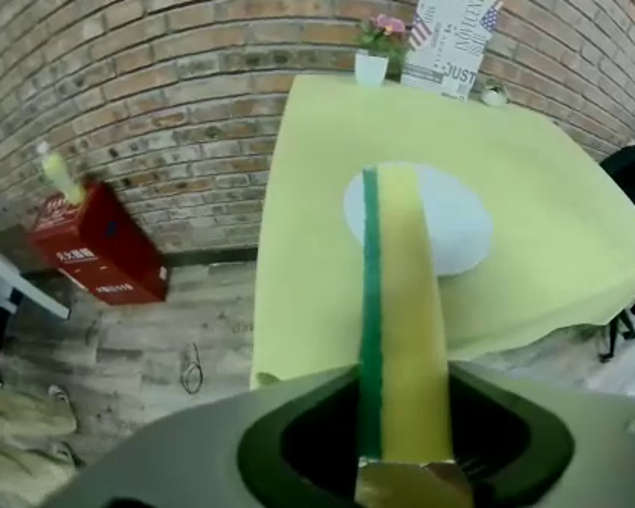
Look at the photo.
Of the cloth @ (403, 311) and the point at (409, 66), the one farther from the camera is the point at (409, 66).
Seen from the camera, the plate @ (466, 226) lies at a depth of 18.9 centimetres.
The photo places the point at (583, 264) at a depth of 15.5 centimetres.
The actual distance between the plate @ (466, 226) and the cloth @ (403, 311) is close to 14.3 centimetres.
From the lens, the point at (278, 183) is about 24.8 centimetres away.
